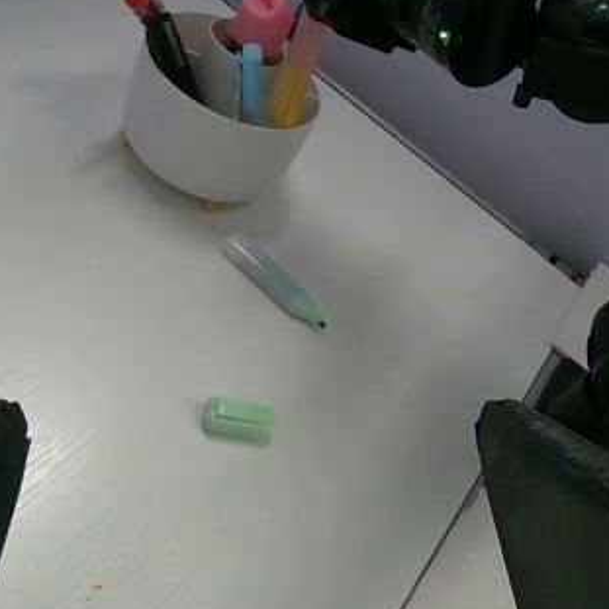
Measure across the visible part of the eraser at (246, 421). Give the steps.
Actual size ≈ 4.6 cm
Edges: (203, 414), (272, 426)
Size in pixels = sqrt((272 - 203)^2 + (426 - 414)^2) = 70 px
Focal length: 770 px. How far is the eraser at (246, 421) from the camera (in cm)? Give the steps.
Distance from the camera = focal length * actual size / size in pixels = 770 * 4.6 / 70 = 50.6 cm
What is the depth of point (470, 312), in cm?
69.3
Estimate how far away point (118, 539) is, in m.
0.43
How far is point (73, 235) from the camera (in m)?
0.55
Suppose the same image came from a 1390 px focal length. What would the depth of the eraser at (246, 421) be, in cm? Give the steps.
Distance from the camera = focal length * actual size / size in pixels = 1390 * 4.6 / 70 = 91.3 cm
